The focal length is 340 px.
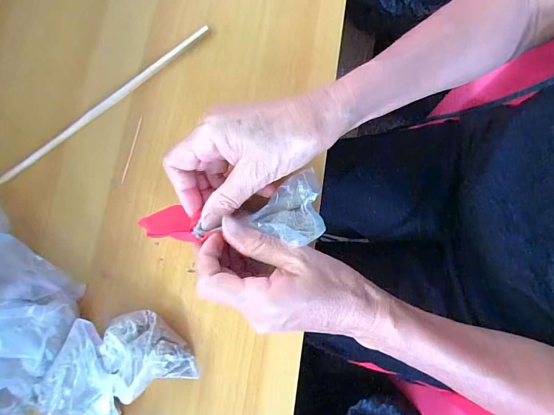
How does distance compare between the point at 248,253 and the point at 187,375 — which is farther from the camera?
the point at 187,375

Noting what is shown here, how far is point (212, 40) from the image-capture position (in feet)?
1.025

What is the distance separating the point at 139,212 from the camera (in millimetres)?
294

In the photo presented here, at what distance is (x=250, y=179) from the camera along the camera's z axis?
233 millimetres

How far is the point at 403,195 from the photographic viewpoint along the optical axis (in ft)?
1.299

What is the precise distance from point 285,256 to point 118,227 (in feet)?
0.511

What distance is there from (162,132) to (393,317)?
0.794 feet

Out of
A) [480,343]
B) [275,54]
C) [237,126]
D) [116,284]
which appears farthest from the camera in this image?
[275,54]

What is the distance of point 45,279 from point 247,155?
0.194 metres

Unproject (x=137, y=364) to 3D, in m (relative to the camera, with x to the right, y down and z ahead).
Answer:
(-0.100, 0.113, 0.245)

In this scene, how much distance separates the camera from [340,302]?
0.734 ft

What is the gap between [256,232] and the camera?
23.9cm

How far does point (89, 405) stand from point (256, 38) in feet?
1.088

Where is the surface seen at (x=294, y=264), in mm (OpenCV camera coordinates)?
(12, 38, 225)

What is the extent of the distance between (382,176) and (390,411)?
0.359 m

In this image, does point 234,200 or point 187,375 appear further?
point 187,375

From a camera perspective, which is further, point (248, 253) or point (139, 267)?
point (139, 267)

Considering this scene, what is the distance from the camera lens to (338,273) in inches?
9.10

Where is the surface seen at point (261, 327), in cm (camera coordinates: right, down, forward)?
(-1.0, 7.9, 22.3)

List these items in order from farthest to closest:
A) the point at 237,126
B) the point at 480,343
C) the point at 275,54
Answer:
1. the point at 275,54
2. the point at 480,343
3. the point at 237,126

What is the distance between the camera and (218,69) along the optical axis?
31.0cm

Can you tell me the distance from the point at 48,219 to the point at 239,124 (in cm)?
19.3

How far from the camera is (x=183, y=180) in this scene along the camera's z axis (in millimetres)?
243
